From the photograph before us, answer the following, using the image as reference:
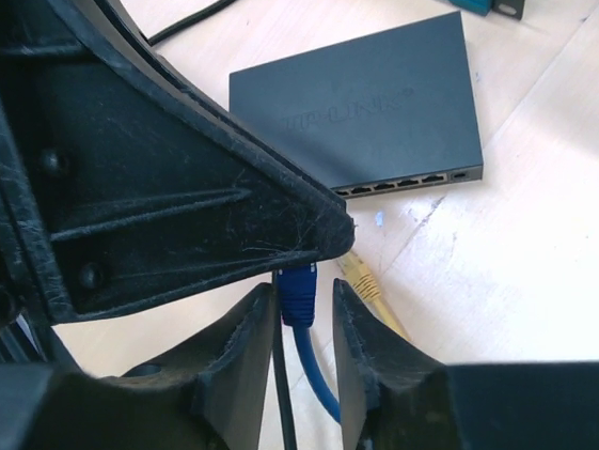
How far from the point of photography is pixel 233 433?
0.078 m

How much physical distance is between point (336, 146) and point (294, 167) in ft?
0.453

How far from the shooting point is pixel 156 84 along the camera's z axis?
9.3 centimetres

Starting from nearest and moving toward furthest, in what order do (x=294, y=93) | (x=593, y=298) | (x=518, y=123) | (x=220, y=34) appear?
(x=593, y=298) → (x=518, y=123) → (x=294, y=93) → (x=220, y=34)

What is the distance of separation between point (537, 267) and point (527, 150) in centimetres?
6.8

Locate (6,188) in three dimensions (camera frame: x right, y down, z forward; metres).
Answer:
(-0.059, -0.007, 0.088)

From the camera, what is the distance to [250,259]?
0.120 metres

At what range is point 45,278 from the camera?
9.6cm

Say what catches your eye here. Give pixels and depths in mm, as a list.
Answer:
- plug [296, 288]: 139 mm

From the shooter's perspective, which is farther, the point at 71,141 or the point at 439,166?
the point at 439,166

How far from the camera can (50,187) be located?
0.095 m

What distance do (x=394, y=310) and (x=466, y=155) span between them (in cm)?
9.7

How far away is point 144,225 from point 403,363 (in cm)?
7.1

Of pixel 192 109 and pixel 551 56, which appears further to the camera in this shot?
pixel 551 56

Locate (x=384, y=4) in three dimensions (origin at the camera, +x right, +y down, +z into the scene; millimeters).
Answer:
(60, -154, 296)

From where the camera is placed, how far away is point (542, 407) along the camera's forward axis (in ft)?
0.101

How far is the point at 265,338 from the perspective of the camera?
12.4 centimetres

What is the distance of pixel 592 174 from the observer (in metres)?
0.223
